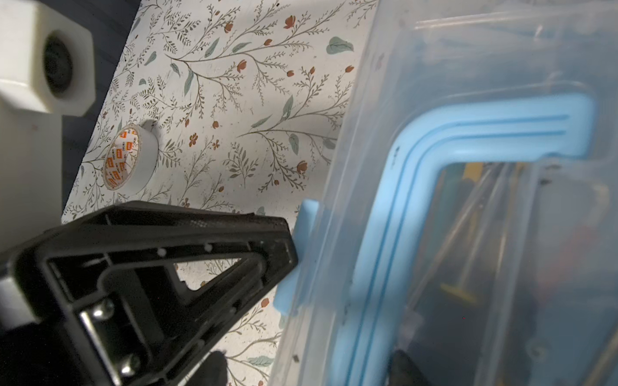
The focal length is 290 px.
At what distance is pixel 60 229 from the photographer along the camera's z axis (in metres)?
0.104

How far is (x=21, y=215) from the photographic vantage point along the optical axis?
0.108m

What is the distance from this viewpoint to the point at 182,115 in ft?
1.305

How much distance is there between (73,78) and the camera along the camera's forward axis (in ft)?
0.359

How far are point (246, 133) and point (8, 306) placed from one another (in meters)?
0.265

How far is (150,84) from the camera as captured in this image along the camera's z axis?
1.516 ft

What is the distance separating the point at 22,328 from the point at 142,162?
1.138ft

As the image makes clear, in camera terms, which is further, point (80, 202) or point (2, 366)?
point (80, 202)

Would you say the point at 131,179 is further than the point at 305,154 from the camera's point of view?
Yes

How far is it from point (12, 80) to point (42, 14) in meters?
0.022

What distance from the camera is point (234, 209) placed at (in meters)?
0.308

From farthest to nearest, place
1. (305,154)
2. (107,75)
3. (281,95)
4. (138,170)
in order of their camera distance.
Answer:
(107,75) > (138,170) > (281,95) > (305,154)

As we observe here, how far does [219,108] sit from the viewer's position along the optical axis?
1.192 ft

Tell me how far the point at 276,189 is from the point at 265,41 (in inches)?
6.98

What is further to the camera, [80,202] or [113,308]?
[80,202]

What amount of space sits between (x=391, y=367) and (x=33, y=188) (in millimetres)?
143

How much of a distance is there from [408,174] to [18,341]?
0.122 m

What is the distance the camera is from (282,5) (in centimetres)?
35.0

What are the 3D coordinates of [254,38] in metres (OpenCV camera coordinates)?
(-0.067, -0.177, 0.362)

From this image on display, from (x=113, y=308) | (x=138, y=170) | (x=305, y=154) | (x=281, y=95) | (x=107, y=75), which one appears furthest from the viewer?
(x=107, y=75)

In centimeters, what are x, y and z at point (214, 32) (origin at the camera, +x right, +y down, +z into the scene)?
(-13.1, -20.8, 40.9)

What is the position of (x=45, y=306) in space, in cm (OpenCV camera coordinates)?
(-7.8, 3.2, 8.5)

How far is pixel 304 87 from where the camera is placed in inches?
11.90
